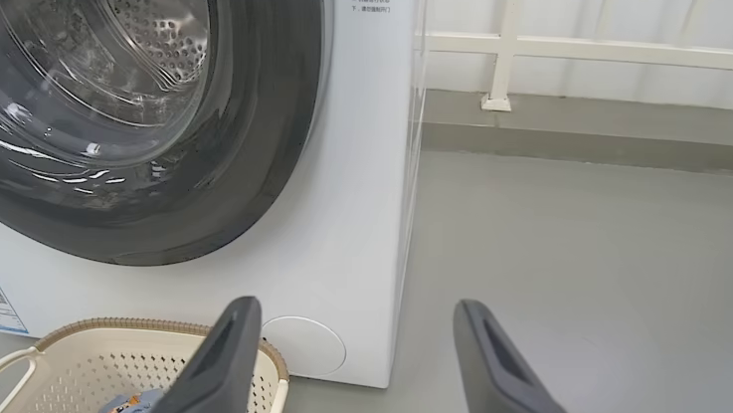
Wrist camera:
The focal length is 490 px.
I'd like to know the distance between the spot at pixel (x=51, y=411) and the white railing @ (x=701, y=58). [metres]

1.300 m

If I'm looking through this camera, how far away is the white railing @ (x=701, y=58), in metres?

1.086 m

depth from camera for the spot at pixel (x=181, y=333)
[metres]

0.517 m

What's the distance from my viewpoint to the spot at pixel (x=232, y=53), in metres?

0.358 m

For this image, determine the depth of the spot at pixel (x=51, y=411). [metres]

0.488 m

